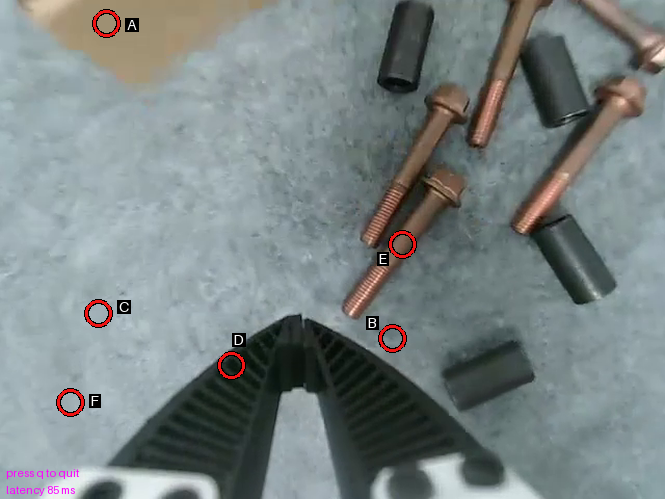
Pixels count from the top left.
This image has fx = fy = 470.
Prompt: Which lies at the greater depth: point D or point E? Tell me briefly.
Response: Point E.

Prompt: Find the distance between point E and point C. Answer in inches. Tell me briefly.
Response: I'd say 5.8in.

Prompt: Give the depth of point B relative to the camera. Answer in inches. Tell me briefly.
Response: Maybe 8.2in.

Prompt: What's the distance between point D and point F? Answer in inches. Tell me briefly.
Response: Close to 6.2in.

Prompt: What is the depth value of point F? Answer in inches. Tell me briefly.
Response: The depth is 8.8in.

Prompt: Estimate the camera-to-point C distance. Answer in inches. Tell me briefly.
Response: Looks like 8.8in.

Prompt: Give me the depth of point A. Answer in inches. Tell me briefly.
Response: That's 6.8in.

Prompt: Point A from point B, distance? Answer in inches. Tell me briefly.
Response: That's roughly 6.6in.

